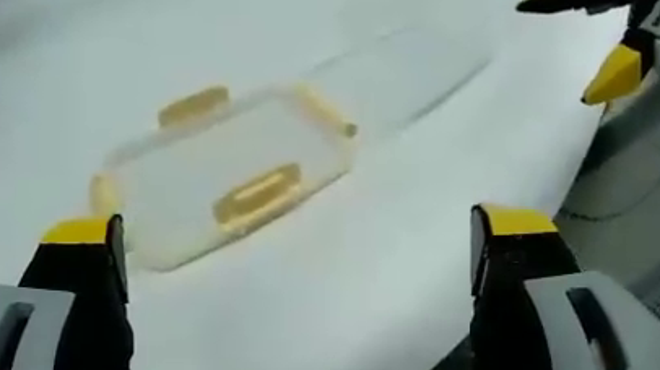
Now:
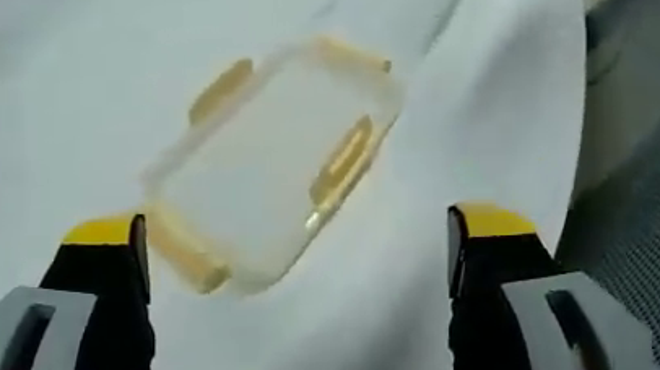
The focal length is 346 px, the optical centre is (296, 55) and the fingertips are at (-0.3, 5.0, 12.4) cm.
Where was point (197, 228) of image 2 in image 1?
[128, 206]
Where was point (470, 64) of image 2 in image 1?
[439, 151]
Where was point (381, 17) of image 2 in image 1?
[374, 84]
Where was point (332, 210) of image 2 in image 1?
[236, 233]
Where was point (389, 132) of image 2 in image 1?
[328, 186]
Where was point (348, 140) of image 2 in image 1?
[263, 179]
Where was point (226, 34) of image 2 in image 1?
[236, 63]
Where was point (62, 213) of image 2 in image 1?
[43, 158]
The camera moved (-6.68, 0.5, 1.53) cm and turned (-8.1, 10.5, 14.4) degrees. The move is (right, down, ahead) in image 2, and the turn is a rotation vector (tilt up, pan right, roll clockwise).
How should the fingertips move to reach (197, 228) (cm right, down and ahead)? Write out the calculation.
Same point in image 1: (128, 206)
Lens distortion: too large to triangulate
Estimated depth ≈ 18.1 cm
Right of the camera ≈ -5.9 cm
Down from the camera ≈ 10.3 cm
From the fingertips = (right, down, depth) − fingertips = (-5.9, 10.3, 18.1) − (-0.3, 5.0, 12.4) = (-5.6, 5.3, 5.7) cm
Would the fingertips close on that exact spot? no
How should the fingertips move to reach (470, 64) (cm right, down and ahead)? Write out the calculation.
Same point in image 1: (439, 151)
Lens distortion: noticeable, but triangulation still works here
Corrected for the turn = (439, 151) rotated by (8.1, -10.5, -14.4) degrees = (379, 69)
Parallax in x = 379 − 470 = -91 px
Pixels from centre = 379 − 296 = 83 px
Depth = (focal length × move right − pixels from centre × move ahead) ÷ parallax = (346 × (-6.68) − 83 × 1.53) ÷ (-91) = (-2311.28 − 126.99) ÷ (-91) = -2438.27 ÷ (-91) = 26.8 cm
Right of the camera ≈ 14.8 cm
Down from the camera ≈ 0.8 cm
From the fingertips = (right, down, depth) − fingertips = (14.8, 0.8, 26.8) − (-0.3, 5.0, 12.4) = (15.1, -4.2, 14.4) cm
Would the fingertips close on that exact spot? no
